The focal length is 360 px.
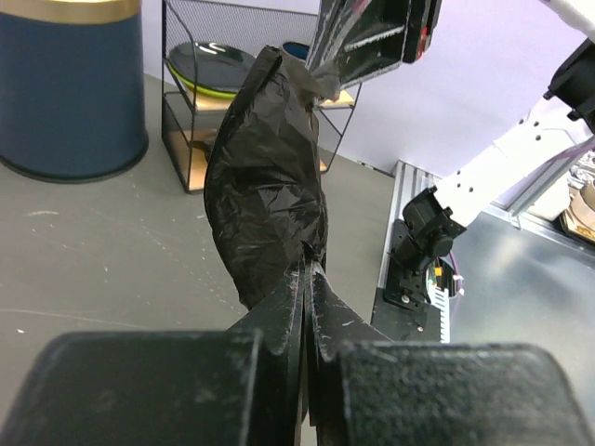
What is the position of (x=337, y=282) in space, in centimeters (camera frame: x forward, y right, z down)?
(58.3, 5.7, 9.5)

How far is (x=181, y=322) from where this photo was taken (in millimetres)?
468

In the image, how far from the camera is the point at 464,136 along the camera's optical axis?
0.80m

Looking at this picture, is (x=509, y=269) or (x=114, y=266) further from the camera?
(x=509, y=269)

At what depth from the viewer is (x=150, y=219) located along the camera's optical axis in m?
0.56

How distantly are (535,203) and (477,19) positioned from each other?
1.506 feet

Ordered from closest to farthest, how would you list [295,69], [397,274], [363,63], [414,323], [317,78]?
[295,69] → [317,78] → [363,63] → [414,323] → [397,274]

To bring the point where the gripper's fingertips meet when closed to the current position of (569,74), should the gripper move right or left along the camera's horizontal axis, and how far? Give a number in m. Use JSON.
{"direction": "right", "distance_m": 0.318}

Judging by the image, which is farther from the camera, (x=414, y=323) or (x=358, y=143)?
(x=358, y=143)

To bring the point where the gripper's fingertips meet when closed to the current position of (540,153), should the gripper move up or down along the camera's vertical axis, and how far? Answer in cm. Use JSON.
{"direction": "up", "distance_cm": 10.7}

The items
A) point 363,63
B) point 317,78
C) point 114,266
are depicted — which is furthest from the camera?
point 114,266

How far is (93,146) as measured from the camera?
0.54 metres

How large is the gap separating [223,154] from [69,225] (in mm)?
453

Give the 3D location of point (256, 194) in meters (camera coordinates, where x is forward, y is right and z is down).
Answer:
(0.170, -0.022, -0.014)

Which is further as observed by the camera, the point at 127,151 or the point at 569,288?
the point at 569,288

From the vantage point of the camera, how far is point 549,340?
627 mm

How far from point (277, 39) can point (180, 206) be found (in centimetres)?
34.4

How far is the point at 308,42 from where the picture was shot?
0.68 m

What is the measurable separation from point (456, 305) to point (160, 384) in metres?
0.66

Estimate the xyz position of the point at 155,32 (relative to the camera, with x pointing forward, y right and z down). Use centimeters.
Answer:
(82.7, -33.7, -44.1)

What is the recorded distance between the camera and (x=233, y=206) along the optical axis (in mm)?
175

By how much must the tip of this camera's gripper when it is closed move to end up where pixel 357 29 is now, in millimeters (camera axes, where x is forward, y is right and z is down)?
(57, 31, -130)

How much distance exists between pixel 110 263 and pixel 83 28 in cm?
29.3

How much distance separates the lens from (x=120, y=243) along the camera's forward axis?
0.52 meters

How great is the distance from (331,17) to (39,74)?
41.8 cm

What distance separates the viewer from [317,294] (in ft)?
0.35

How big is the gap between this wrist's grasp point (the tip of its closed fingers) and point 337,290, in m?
0.44
